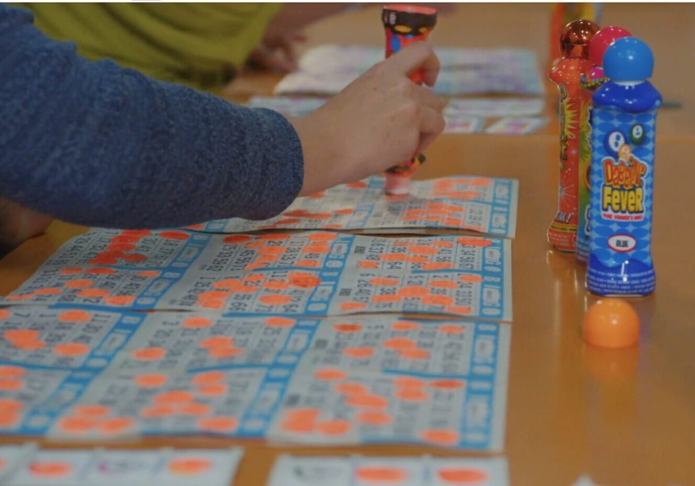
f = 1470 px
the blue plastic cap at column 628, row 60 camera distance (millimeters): 788
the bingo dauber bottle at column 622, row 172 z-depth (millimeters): 805
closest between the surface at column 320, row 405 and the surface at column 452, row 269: surface at column 320, row 405
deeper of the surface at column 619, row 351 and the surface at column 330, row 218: surface at column 330, row 218
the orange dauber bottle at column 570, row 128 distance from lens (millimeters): 883
